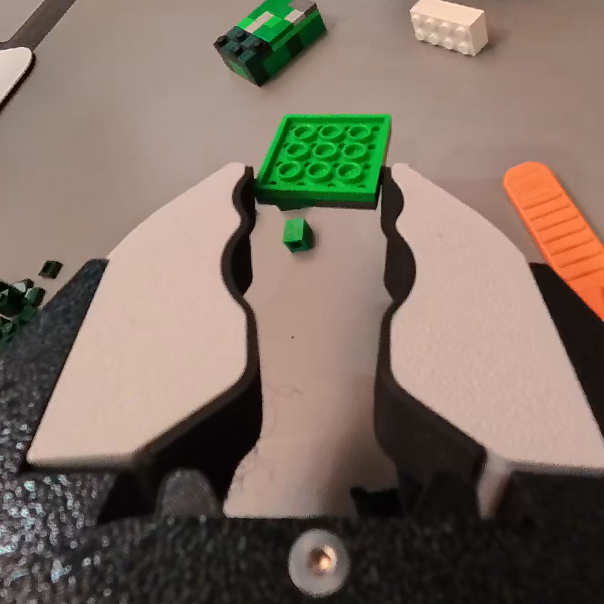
pixel (222,529) compared to pixel (391,210), nearer: Pixel (222,529)
depth to pixel (169,357): 8 cm
estimated depth of pixel (475,36): 19 cm
depth to pixel (587,246): 15 cm
pixel (147,376) depth estimate: 8 cm
pixel (325,381) camera range: 17 cm
